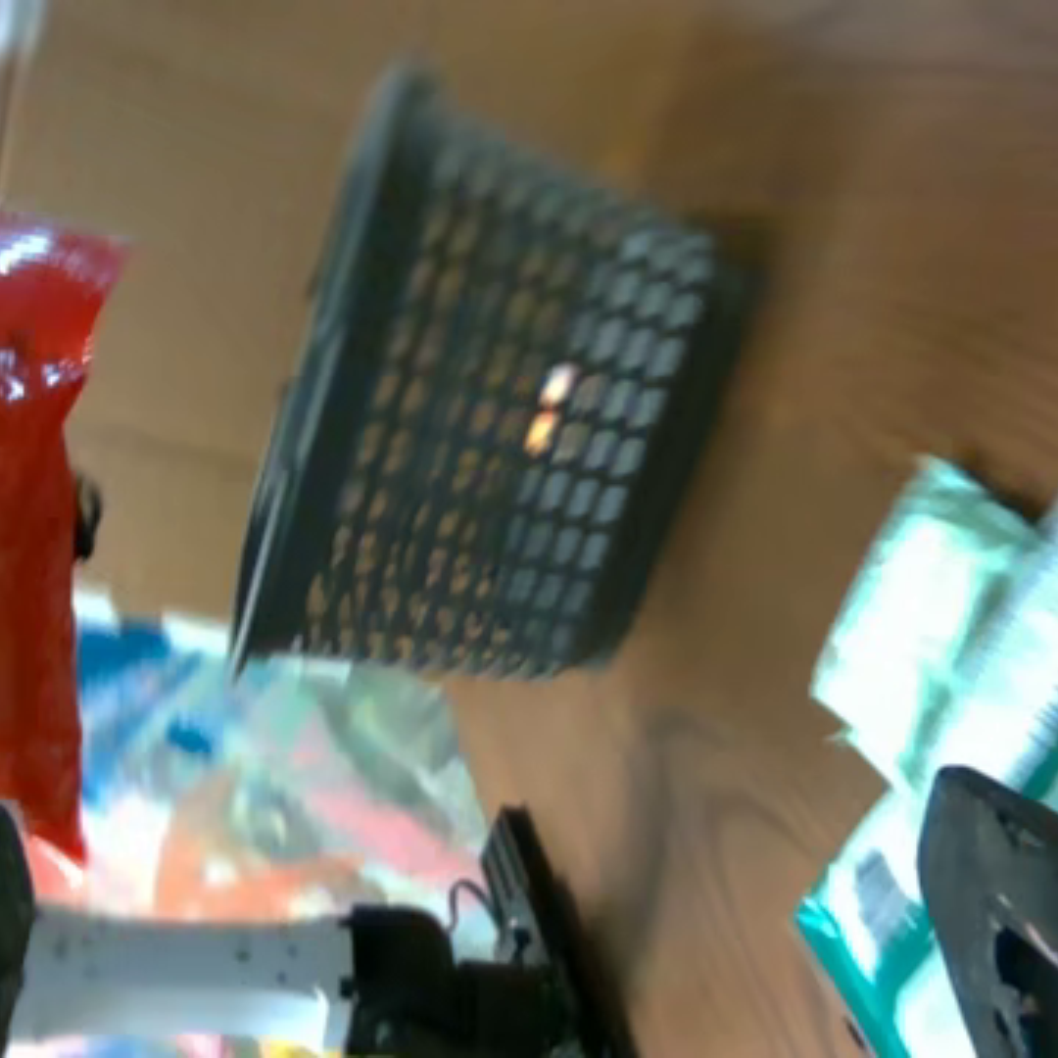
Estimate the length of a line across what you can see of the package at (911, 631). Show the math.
Physical size ~ 13.0 cm
Edges: (860, 752), (976, 482)
Size in the image = sqrt((976 - 860)**2 + (752 - 482)**2) = 294 px
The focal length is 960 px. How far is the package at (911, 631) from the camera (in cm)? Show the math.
Depth = focal length * physical size / size in the image = 960 * 13.0 / 294 = 42.4 cm
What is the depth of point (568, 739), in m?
0.780
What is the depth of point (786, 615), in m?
0.539
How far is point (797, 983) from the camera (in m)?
0.458
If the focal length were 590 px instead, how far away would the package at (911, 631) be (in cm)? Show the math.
Depth = focal length * physical size / size in the image = 590 * 13.0 / 294 = 26.1 cm
